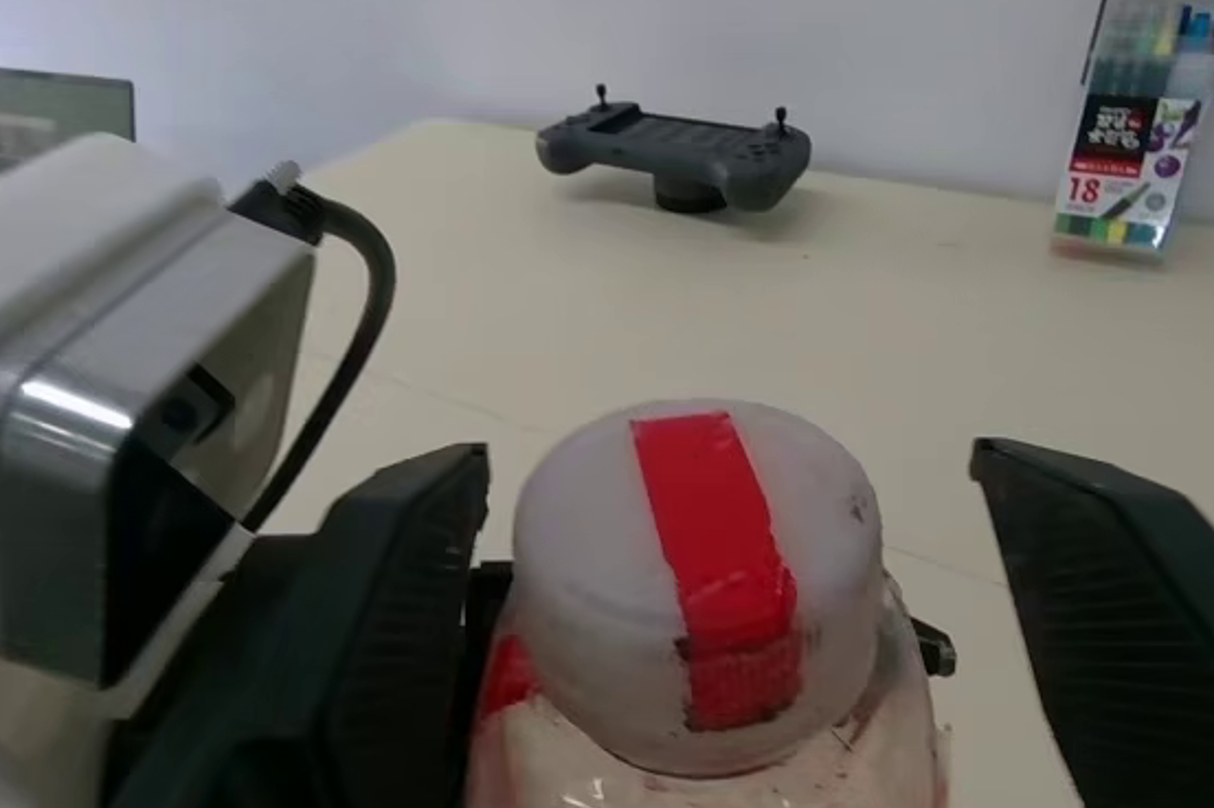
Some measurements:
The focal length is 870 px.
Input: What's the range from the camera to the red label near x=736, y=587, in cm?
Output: 7.7 centimeters.
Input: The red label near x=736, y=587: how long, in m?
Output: 0.033 meters.
